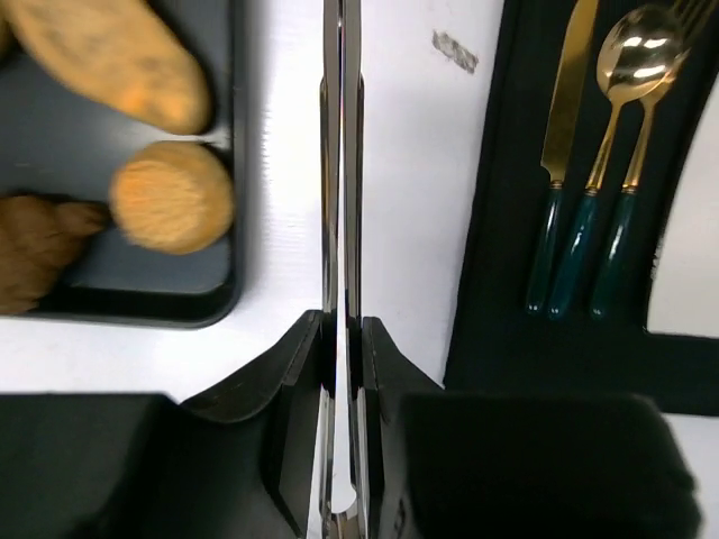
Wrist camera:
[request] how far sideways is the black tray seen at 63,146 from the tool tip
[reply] Left by 176 millimetres
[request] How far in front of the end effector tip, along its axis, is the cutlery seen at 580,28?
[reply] About 180 millimetres
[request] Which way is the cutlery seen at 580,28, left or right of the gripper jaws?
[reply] Right
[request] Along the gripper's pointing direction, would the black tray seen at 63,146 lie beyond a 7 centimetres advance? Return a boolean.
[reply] True
